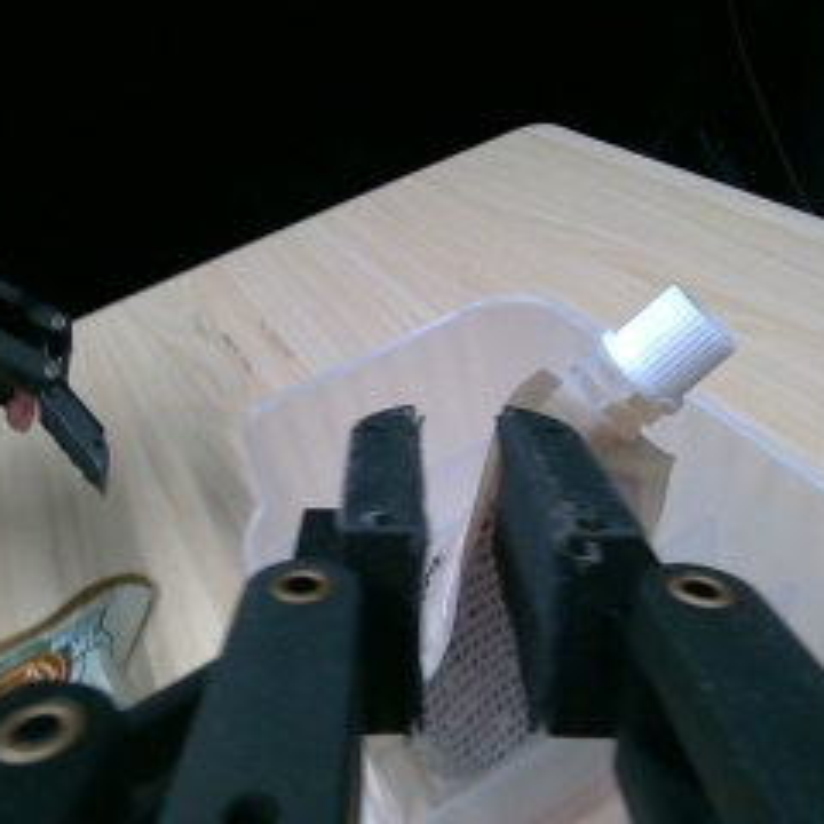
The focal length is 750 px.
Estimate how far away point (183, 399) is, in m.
0.444
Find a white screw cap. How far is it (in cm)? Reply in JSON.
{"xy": [671, 348], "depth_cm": 13.5}
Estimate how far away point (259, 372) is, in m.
0.450
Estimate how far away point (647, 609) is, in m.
0.067
